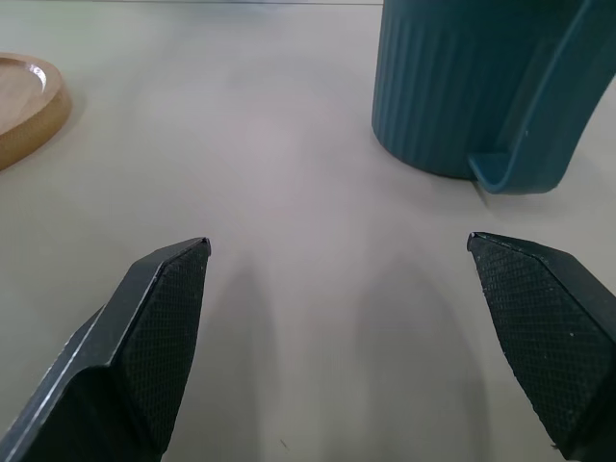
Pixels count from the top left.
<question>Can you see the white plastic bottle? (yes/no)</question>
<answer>No.</answer>
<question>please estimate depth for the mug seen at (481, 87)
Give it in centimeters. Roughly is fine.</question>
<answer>14 centimeters.</answer>
